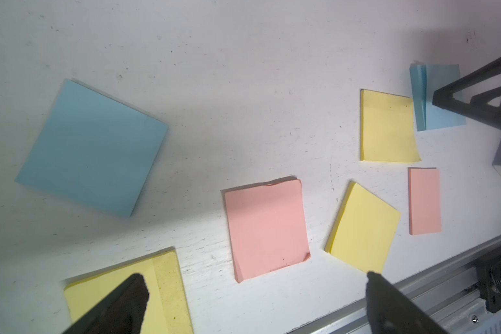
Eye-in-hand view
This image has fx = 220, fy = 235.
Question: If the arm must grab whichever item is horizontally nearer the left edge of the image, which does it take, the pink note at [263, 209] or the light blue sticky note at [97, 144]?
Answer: the light blue sticky note

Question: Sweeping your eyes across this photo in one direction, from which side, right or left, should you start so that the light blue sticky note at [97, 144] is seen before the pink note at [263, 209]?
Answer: left

